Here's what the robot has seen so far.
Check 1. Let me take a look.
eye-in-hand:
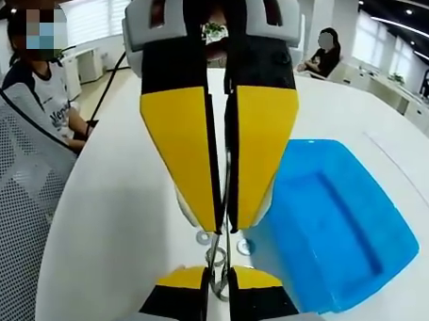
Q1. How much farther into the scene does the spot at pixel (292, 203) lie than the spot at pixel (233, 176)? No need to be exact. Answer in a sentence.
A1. The depth gap between the spot at pixel (233, 176) and the farther spot at pixel (292, 203) is 134 millimetres.

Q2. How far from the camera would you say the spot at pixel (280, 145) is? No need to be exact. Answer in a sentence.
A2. From the lens, the spot at pixel (280, 145) is about 60 millimetres away.

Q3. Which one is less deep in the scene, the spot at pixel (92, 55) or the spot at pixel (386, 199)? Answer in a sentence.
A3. Depth-wise, of the spot at pixel (92, 55) and the spot at pixel (386, 199), the nearer is the spot at pixel (386, 199).

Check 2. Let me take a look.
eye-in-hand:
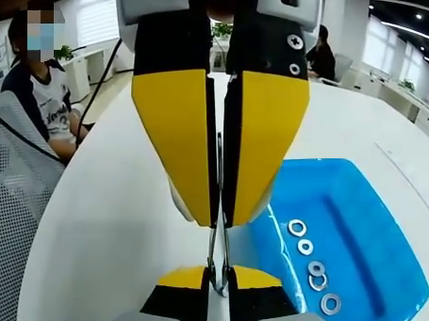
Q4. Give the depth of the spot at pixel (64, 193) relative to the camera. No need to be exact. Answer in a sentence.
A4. The camera sees the spot at pixel (64, 193) at a depth of 192 millimetres.

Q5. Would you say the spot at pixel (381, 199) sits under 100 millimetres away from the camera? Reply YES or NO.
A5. NO

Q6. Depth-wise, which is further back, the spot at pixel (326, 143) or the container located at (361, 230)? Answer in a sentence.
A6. For the spot at pixel (326, 143) versus the container located at (361, 230), the deeper object is the spot at pixel (326, 143).

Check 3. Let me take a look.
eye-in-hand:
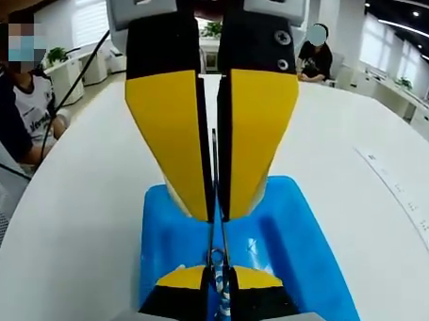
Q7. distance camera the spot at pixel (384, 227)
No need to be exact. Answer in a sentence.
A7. The range from the camera to the spot at pixel (384, 227) is 172 millimetres.

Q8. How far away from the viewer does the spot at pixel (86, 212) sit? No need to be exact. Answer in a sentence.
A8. Looking through the camera, the spot at pixel (86, 212) is about 181 millimetres away.

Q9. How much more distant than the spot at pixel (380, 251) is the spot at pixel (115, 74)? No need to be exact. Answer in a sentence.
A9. How much farther the spot at pixel (115, 74) is than the spot at pixel (380, 251) from the camera: 3697 millimetres.

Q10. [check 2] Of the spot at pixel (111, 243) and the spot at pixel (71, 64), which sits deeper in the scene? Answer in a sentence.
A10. Seen from the camera, of the spot at pixel (111, 243) and the spot at pixel (71, 64) the further one is the spot at pixel (71, 64).

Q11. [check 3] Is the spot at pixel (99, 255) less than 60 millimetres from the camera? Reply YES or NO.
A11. NO

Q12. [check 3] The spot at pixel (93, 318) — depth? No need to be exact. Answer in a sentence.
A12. The spot at pixel (93, 318) lies at roughly 97 millimetres from the camera.

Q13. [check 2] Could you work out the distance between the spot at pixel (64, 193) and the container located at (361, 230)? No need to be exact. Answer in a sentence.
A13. As the crow flies, the spot at pixel (64, 193) to the container located at (361, 230) is 331 millimetres.

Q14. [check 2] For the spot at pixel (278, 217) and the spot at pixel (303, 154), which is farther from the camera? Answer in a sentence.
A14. Of the spot at pixel (278, 217) and the spot at pixel (303, 154), the camera is farther from the spot at pixel (303, 154).

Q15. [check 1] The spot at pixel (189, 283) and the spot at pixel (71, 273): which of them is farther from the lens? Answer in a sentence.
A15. Measured from the camera, the farther of the spot at pixel (189, 283) and the spot at pixel (71, 273) is the spot at pixel (71, 273).

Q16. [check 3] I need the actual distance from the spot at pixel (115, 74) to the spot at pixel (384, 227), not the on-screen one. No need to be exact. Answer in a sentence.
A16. Going straight from the spot at pixel (115, 74) to the spot at pixel (384, 227) covers 4876 millimetres.

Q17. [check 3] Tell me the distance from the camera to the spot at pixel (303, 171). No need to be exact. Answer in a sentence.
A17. From where the picture was taken, the spot at pixel (303, 171) is about 251 millimetres away.

